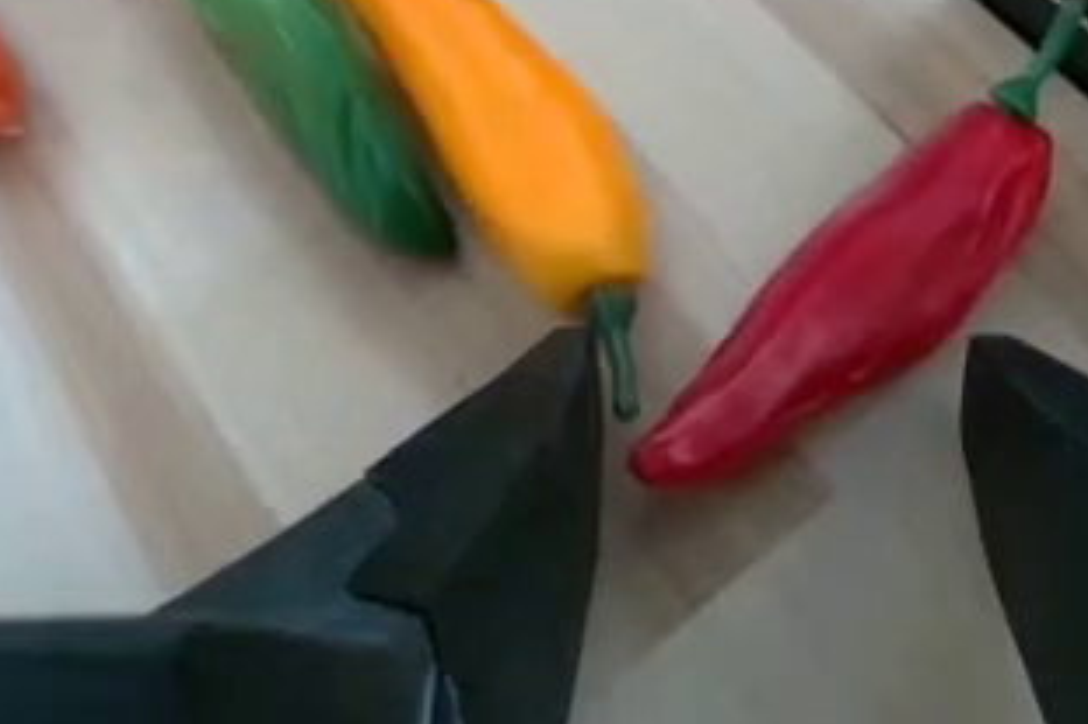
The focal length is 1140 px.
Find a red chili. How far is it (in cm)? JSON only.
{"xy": [872, 292], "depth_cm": 10.6}
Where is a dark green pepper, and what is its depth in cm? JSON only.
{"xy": [267, 8], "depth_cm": 12.0}
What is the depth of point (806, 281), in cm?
10.7
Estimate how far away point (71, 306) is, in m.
0.12
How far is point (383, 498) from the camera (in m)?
0.07
